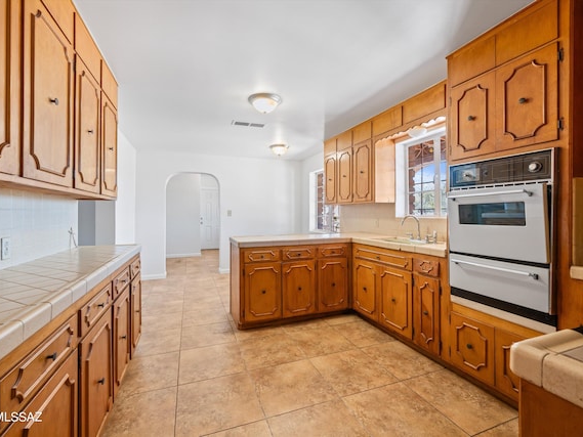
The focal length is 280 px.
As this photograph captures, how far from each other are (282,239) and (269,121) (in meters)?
1.71

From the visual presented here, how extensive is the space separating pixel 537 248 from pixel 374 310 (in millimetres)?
1642

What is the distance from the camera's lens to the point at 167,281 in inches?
195

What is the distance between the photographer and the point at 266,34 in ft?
6.33

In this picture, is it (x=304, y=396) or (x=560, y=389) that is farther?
(x=304, y=396)

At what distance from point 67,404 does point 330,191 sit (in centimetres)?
389

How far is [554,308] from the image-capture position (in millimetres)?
1591

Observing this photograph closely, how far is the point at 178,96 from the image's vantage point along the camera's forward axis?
2.92 meters

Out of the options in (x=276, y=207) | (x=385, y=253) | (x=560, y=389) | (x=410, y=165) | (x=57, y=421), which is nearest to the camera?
(x=560, y=389)

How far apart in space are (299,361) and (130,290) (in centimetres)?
146

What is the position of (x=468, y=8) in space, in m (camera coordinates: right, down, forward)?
(1.04, -1.24, 1.72)

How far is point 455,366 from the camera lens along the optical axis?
216 centimetres

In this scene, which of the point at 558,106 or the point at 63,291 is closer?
the point at 63,291

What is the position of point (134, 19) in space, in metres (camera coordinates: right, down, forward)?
(-1.00, -1.26, 1.76)

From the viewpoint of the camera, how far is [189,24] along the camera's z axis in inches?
71.5

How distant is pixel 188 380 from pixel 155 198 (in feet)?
13.0

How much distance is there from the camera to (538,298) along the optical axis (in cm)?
164

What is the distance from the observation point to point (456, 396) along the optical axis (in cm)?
193

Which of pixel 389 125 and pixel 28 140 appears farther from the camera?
pixel 389 125

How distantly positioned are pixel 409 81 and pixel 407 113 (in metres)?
0.40

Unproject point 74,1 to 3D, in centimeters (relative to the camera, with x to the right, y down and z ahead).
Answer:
(-127, -127, 160)

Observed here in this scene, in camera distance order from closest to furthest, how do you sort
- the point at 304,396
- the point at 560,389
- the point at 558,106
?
1. the point at 560,389
2. the point at 558,106
3. the point at 304,396

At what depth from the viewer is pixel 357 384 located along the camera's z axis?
205 centimetres
